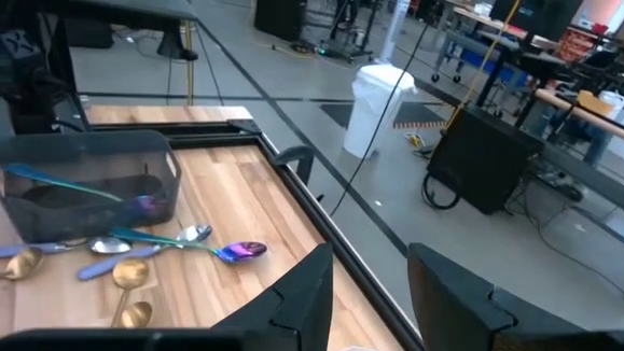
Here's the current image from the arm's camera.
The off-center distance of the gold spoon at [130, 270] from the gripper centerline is 27.8 centimetres to the left.
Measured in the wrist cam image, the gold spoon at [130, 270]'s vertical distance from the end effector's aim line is 18.6 centimetres down.
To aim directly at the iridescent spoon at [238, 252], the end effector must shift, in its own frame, down.
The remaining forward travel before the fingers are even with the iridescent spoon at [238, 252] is 33.7 centimetres.
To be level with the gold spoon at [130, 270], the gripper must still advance 27.9 centimetres.
